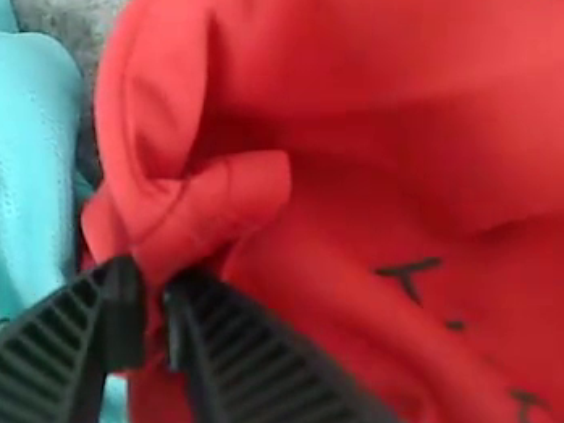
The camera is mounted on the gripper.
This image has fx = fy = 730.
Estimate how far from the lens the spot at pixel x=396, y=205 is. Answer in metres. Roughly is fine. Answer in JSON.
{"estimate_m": 0.15}
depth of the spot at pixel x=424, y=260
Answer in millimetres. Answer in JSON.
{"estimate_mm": 152}
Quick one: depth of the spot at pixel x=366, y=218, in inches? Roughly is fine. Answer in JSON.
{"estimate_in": 6}
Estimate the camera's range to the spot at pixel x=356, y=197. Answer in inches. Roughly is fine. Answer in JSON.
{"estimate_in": 6}
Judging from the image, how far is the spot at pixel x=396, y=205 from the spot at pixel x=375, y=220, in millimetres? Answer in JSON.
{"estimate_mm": 5}
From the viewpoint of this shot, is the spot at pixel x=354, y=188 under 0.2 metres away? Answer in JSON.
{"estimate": true}
